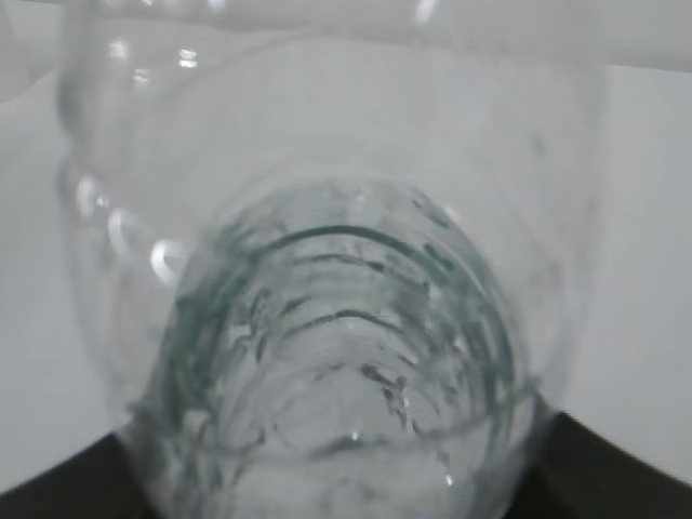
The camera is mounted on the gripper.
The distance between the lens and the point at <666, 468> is 21 cm.
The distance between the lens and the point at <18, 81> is 45 cm.
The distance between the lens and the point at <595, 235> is 30 cm.
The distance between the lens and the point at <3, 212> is 35 cm.
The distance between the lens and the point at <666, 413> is 23 cm.
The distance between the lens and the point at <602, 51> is 41 cm.
